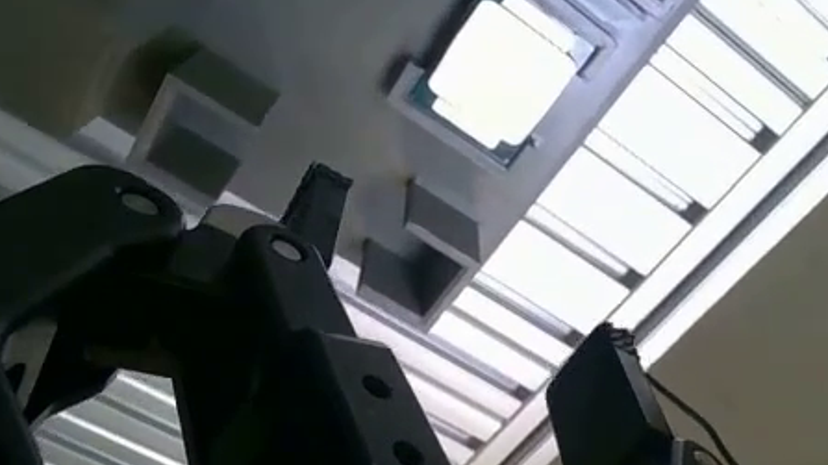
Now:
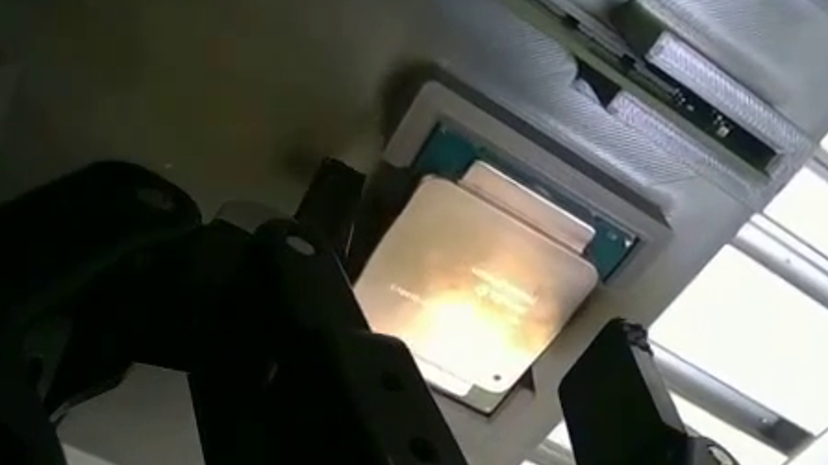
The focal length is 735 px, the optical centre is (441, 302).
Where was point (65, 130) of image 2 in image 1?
out of view
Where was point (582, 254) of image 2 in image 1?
[568, 53]
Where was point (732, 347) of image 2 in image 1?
[656, 139]
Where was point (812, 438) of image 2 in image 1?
[707, 210]
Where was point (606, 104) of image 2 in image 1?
out of view
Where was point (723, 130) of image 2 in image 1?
out of view
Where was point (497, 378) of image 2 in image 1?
[515, 133]
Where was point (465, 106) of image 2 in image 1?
out of view
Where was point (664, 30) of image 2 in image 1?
out of view
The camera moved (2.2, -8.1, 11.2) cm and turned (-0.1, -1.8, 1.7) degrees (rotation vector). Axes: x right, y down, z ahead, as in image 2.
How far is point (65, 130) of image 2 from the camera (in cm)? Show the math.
In image 1: out of view, so can't triangulate
Depth ~ 14.4 cm
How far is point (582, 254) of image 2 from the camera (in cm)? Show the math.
In image 1: (568, 53)
Lens distortion: small
Corrected for the turn = (568, 53) rotated by (0.1, 1.8, -1.7) degrees = (584, 46)
Shift in y = 46 - 254 = -208 px
Pixels from centre = 46 - 302 = -256 px
Depth = (focal length * move down - pixels from centre * move ahead) / shift = (735 * (-8.1) - (-256) * 11.2) / (-208) = (-5953.5 - (-2867.2)) / (-208) = -3086.3 / (-208) = 14.8 cm
